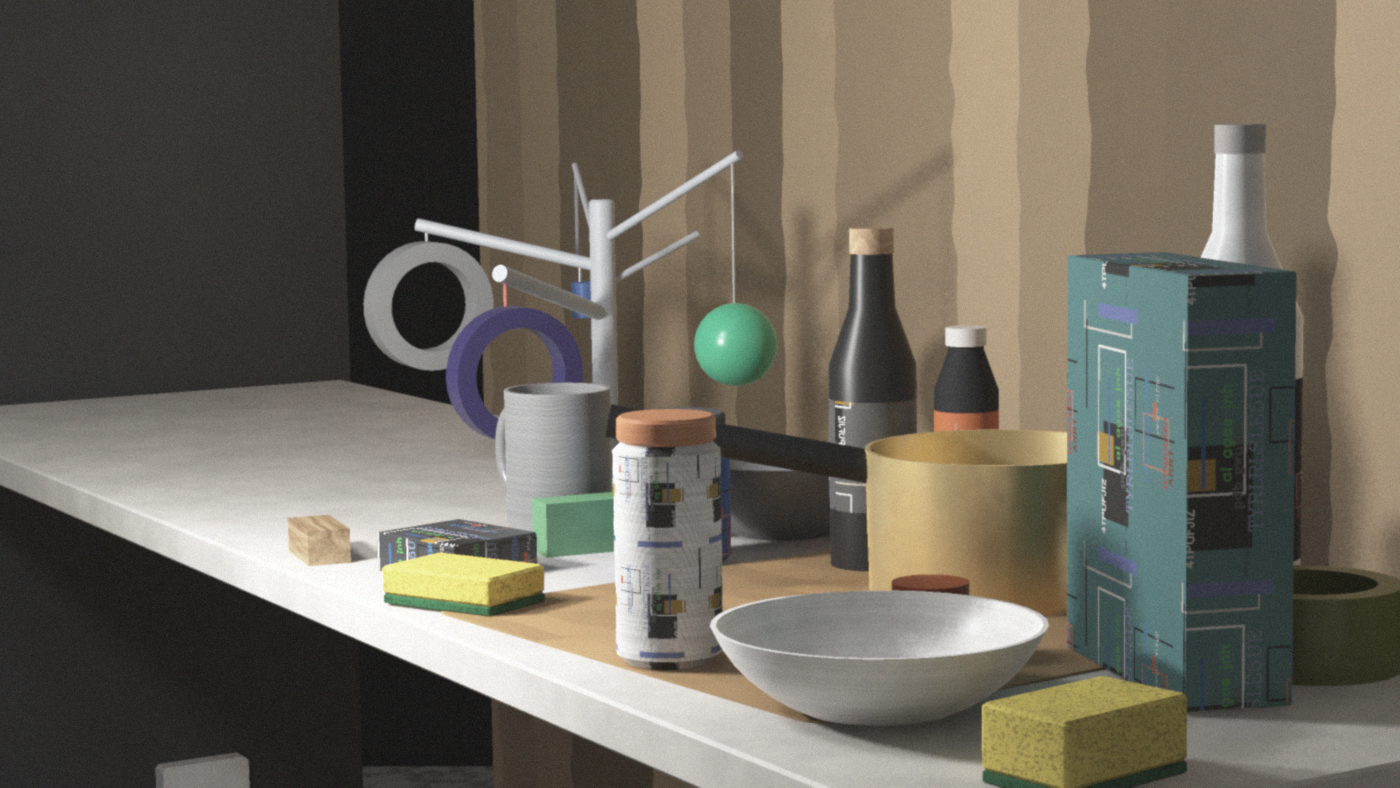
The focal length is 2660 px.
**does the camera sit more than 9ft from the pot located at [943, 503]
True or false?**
False.

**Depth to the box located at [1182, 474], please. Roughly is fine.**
Roughly 5ft.

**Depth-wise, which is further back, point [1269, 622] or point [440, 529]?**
Point [440, 529].

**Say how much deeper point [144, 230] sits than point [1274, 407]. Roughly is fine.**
Roughly 5ft.

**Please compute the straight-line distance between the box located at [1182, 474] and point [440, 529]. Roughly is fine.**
Roughly 2ft.

